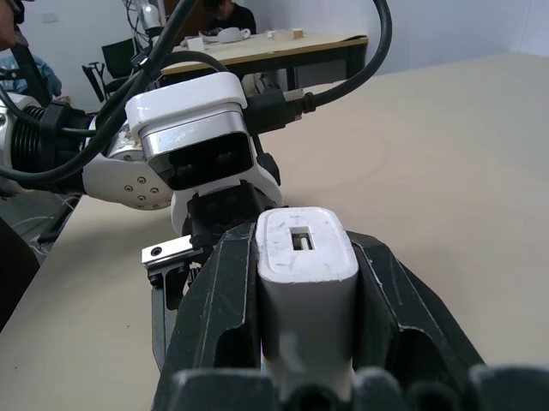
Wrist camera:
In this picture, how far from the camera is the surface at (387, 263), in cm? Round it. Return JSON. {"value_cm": 7}
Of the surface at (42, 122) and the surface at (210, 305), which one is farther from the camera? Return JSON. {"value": "surface at (42, 122)"}
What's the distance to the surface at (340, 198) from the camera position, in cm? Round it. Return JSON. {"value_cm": 28}
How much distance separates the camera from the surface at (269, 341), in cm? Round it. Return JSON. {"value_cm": 8}
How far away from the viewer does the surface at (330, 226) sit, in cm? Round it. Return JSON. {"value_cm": 8}
